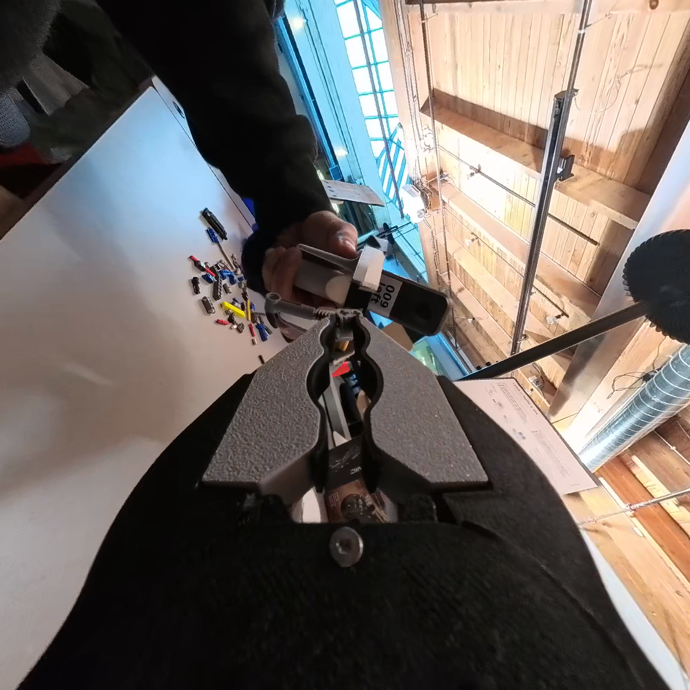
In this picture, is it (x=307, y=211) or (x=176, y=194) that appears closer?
(x=307, y=211)

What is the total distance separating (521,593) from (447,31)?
5.67 m

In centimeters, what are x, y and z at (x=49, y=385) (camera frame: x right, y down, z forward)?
(-17.0, 2.3, 16.6)

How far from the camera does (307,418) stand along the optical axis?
3.09 inches

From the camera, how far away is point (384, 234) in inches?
176.35

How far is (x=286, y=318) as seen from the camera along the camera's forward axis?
0.639 feet

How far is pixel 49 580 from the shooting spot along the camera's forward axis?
131 mm

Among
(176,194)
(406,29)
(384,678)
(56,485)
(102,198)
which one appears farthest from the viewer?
(406,29)

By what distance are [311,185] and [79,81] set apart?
144.1 centimetres

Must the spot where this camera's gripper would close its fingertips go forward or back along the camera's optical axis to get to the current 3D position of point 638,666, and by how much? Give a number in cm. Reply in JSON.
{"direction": "back", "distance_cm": 11.2}

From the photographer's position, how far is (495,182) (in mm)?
4178

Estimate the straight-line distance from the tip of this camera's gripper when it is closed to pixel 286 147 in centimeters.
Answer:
18.7

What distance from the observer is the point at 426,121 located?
15.977 feet

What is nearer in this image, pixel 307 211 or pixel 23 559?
pixel 23 559

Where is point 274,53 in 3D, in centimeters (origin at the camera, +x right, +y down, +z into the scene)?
(-5.8, -24.0, 23.9)

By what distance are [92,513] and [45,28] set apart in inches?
10.45

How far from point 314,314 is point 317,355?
0.07 m

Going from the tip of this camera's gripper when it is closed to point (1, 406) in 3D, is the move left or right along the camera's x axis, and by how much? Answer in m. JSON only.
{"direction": "left", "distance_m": 0.169}

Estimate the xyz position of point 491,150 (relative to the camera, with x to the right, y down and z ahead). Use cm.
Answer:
(178.4, -238.2, 353.6)

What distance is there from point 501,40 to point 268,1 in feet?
14.40

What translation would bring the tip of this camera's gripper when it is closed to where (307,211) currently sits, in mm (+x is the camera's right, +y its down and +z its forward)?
(-33, -105, 106)

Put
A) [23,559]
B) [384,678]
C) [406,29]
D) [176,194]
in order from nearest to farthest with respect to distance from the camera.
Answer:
1. [384,678]
2. [23,559]
3. [176,194]
4. [406,29]

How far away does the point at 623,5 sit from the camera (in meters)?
1.79

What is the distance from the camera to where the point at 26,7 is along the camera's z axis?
0.14 metres

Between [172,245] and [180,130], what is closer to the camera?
[172,245]

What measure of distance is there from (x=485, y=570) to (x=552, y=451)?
29.64 inches

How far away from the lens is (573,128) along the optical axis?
2.74m
